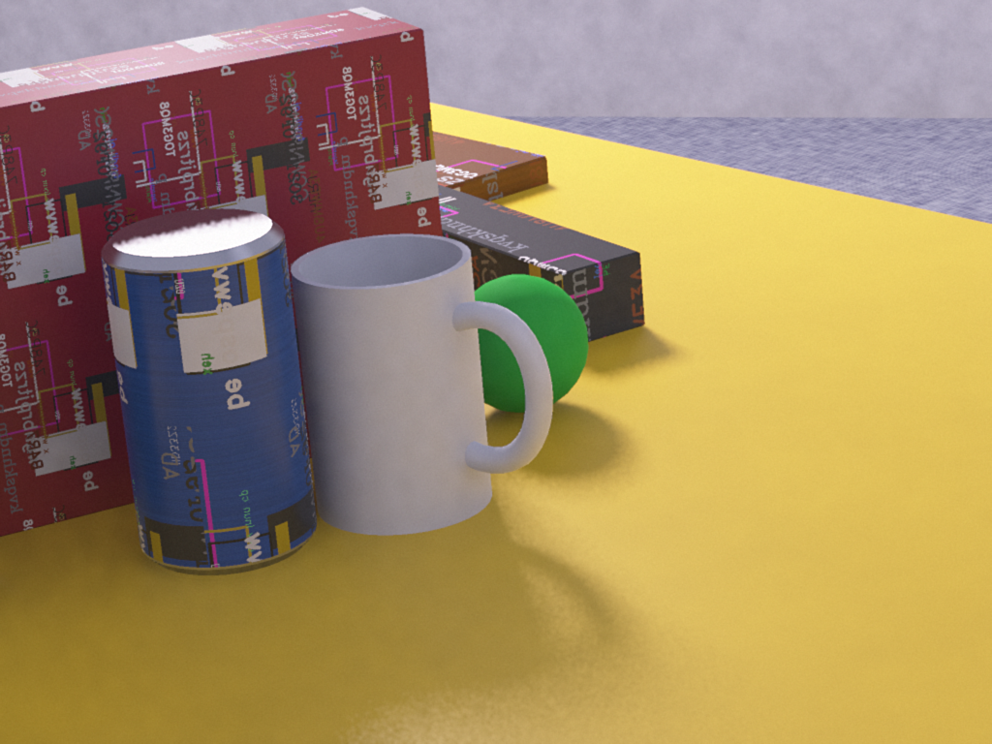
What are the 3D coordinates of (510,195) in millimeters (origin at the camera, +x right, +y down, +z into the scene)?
(7, -93, 1440)

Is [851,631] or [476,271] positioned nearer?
[851,631]

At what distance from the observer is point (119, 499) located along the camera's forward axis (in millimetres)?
1064

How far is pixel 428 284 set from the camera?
3.247 ft

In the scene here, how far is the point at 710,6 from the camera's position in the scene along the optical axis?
4608 millimetres

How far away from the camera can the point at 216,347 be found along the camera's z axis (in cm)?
96.2

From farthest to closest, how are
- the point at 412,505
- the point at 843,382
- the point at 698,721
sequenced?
1. the point at 843,382
2. the point at 412,505
3. the point at 698,721

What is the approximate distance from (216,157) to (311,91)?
0.046 metres

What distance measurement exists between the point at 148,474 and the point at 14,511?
0.085m

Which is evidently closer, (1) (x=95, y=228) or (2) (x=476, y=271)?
(1) (x=95, y=228)

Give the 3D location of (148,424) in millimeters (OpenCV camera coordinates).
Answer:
(-124, 19, 978)

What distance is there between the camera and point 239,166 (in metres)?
1.050

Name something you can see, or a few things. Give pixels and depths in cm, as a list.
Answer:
- mug (405, 384): 99.7 cm

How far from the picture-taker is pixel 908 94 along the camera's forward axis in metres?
4.550

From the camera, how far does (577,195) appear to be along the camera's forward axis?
1.429 meters

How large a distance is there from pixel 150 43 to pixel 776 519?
13.426 ft

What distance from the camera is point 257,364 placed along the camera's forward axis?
97.1 cm

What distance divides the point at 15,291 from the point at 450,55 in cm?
380.7
